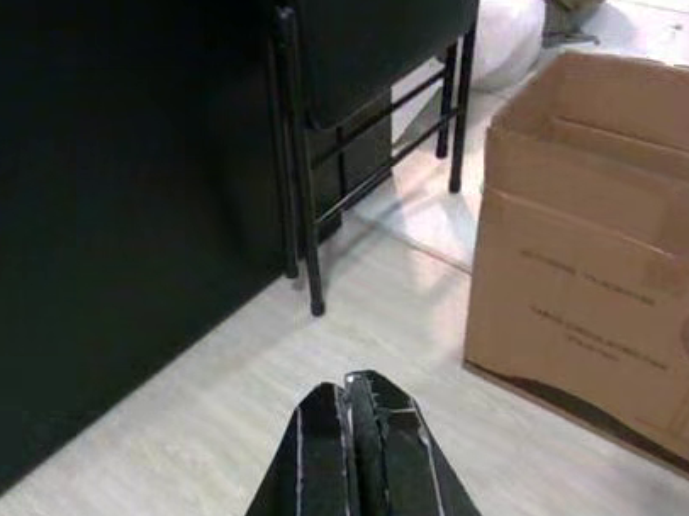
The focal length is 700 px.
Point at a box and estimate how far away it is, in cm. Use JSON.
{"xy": [649, 311], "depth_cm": 74.3}
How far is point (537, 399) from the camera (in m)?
0.969
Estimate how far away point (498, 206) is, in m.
0.787
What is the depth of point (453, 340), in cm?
108.1
